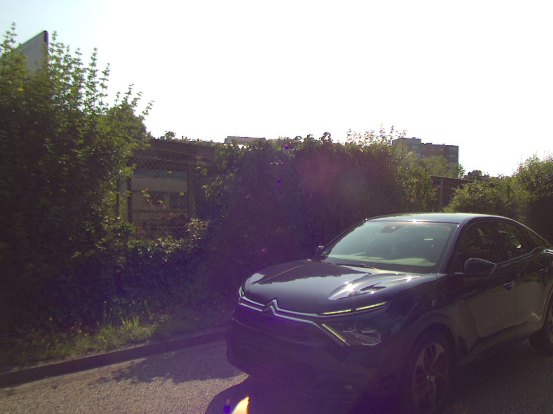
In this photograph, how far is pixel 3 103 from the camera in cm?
501

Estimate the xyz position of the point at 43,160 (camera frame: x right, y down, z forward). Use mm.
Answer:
(-2786, -539, 5333)

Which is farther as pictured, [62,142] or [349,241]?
[62,142]

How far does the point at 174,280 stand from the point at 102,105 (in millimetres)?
2461

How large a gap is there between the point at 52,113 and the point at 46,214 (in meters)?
1.25

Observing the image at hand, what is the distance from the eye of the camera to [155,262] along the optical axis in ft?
20.2

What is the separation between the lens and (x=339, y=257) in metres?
4.44

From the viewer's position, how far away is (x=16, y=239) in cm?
492

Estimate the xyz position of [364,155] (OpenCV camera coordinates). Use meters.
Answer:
(1.69, -0.95, 8.71)

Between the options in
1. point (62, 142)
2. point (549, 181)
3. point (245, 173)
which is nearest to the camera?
point (62, 142)

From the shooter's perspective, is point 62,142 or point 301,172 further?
point 301,172

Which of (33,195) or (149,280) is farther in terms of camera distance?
(149,280)

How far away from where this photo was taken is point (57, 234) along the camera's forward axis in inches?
210

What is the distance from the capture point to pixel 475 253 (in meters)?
4.52

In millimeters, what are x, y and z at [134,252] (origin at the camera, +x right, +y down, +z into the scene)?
(-1915, 600, 6018)

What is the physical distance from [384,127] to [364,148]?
137cm

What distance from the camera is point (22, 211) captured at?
5.03m

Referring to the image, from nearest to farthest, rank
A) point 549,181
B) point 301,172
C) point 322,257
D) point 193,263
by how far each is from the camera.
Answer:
point 322,257 < point 193,263 < point 301,172 < point 549,181

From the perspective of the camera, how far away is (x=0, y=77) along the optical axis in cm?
497

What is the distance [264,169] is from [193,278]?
1981 millimetres

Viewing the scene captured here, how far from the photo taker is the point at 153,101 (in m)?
5.88

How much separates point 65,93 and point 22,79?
1.47 feet

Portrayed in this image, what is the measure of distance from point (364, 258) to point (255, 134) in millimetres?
3546
